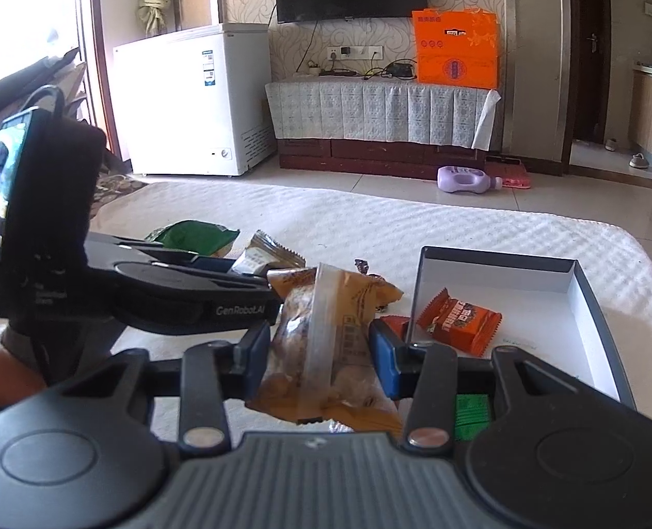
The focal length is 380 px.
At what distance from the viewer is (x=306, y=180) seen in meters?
2.038

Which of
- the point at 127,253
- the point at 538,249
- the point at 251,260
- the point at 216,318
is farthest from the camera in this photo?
the point at 538,249

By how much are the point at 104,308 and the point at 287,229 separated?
39.6 centimetres

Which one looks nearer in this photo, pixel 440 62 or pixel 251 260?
pixel 251 260

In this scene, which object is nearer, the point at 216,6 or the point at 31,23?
the point at 31,23

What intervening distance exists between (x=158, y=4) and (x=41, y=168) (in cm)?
284.1

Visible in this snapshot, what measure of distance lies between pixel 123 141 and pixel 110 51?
2.134 ft

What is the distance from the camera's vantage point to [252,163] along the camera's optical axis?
2.167 meters

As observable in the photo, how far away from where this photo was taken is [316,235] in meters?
0.511

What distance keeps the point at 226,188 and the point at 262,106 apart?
1702 mm

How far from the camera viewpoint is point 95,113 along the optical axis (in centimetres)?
208.0

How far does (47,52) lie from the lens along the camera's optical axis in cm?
97.6

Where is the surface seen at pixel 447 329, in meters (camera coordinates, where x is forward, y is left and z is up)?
(0.309, -0.103, -0.056)

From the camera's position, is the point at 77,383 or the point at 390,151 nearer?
the point at 77,383

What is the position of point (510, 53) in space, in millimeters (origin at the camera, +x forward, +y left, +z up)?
(1761, -1074, 1190)

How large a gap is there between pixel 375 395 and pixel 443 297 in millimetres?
240

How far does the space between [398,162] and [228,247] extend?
1.699 meters

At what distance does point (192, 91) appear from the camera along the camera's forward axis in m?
1.853

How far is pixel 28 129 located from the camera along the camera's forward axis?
3.71 inches

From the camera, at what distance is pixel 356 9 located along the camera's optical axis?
6.165 feet

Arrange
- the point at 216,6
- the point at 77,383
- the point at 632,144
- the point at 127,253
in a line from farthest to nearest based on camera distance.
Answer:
1. the point at 632,144
2. the point at 216,6
3. the point at 127,253
4. the point at 77,383

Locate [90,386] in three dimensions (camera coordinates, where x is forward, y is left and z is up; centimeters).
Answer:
(6.8, 5.0, -2.7)

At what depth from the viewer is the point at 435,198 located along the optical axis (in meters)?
1.761
